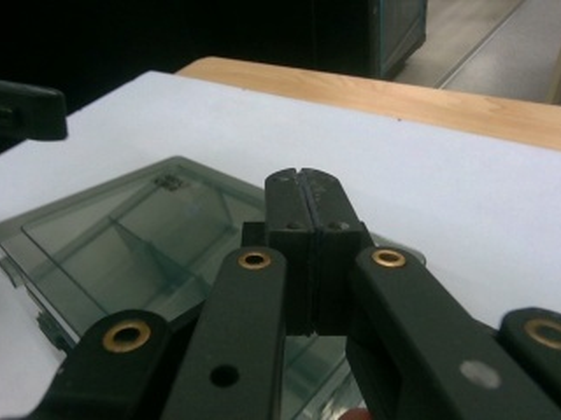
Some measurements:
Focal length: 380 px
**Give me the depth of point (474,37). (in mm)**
1995 mm

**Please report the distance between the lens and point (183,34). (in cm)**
125.5 cm

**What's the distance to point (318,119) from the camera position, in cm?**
38.0 cm

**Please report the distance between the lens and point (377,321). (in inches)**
2.5 in

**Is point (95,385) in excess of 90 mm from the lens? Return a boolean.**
false

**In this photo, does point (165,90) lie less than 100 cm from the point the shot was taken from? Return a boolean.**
true

